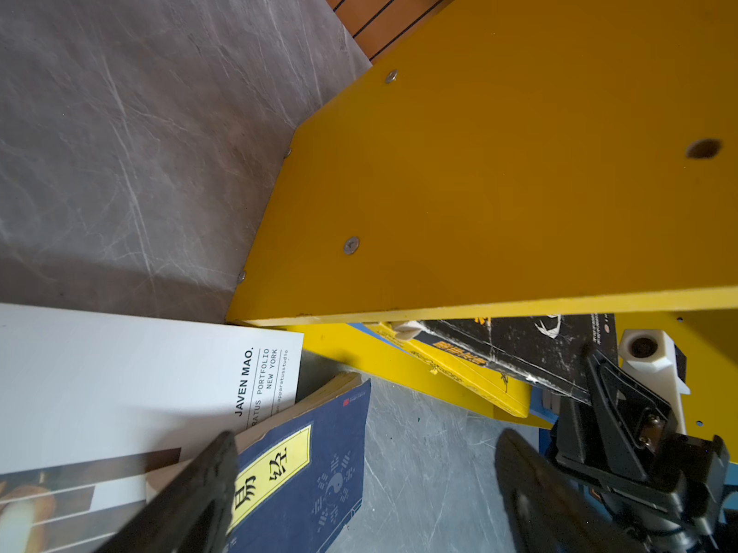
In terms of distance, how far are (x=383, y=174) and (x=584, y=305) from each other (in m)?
0.120

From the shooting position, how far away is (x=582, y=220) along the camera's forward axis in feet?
0.302

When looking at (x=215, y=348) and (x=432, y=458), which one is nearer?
(x=215, y=348)

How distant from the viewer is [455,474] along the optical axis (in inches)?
18.36

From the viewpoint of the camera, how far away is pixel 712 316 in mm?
420

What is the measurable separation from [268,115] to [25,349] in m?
0.246

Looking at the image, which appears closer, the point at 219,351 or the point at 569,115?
the point at 569,115

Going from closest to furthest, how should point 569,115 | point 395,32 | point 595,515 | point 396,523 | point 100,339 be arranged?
point 595,515 → point 569,115 → point 100,339 → point 396,523 → point 395,32

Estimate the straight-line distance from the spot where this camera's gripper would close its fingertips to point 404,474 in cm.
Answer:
34.2

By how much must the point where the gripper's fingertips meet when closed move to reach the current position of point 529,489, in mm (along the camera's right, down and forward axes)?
(42, 1, -15)

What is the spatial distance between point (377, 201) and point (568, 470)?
0.850 ft

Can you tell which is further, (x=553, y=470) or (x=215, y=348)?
(x=215, y=348)

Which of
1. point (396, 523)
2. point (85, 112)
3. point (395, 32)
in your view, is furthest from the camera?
point (395, 32)

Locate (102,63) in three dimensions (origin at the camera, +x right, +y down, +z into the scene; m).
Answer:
(-0.183, -0.137, 0.210)

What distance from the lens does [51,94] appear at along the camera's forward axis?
0.190 meters

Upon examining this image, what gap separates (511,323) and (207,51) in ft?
1.037

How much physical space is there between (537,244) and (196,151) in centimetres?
25.8

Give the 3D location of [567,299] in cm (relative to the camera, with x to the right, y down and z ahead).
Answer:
(5.6, 0.6, 8.7)

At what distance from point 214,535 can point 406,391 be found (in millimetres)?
346

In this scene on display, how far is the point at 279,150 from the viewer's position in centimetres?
30.6

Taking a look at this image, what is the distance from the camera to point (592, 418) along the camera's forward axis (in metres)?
0.243

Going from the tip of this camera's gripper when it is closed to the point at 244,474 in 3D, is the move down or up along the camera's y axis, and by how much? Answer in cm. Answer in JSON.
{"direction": "down", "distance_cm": 6.7}

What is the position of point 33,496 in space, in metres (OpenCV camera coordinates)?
(-0.160, 0.098, 0.149)

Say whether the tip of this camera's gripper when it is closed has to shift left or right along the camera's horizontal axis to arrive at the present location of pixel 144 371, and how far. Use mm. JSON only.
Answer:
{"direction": "left", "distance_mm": 129}

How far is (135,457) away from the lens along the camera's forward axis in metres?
0.177

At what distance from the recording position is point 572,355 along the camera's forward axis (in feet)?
0.716

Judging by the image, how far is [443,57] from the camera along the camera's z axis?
18.1 cm
